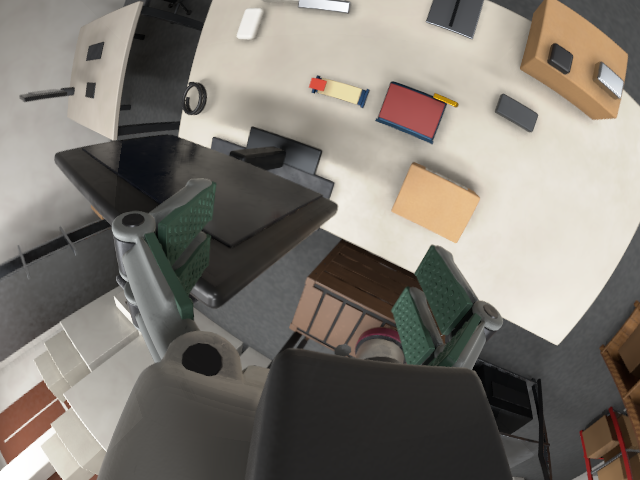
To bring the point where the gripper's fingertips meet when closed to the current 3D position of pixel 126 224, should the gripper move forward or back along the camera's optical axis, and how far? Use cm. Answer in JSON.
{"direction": "back", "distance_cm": 6.8}

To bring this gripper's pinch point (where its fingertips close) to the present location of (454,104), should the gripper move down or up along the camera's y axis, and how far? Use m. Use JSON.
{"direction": "up", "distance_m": 0.338}

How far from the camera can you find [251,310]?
7.551 ft

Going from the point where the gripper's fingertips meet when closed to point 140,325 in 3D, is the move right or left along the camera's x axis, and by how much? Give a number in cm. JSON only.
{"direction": "left", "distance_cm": 6.6}

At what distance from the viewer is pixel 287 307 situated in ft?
6.904

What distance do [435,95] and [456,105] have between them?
0.057m

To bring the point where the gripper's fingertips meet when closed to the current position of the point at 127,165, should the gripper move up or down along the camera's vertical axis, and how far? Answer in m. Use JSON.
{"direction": "up", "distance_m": 0.152}

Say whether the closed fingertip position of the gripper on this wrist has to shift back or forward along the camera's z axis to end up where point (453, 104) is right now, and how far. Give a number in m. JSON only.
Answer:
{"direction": "forward", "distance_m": 0.387}

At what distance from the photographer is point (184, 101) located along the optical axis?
0.847 m

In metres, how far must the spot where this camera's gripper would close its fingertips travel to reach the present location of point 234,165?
0.493

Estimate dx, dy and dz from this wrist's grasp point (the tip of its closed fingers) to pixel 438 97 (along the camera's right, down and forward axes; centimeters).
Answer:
(29.2, -35.6, 39.5)

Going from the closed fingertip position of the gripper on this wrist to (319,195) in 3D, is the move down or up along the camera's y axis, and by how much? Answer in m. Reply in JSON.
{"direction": "up", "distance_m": 0.101}

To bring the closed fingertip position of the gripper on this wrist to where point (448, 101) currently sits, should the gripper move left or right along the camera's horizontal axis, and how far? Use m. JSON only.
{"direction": "right", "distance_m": 0.315}

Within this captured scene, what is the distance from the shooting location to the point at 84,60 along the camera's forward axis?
3.718ft

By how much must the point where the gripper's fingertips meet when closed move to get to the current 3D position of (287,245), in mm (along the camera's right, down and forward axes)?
(-43, 0, 227)

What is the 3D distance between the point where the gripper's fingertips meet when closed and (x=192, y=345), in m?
0.094

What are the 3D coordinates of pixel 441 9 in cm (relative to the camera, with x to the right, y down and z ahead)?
(33.8, -64.1, 47.2)

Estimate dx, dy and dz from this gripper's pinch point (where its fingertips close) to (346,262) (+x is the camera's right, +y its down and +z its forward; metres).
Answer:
(0.102, 0.077, 0.844)
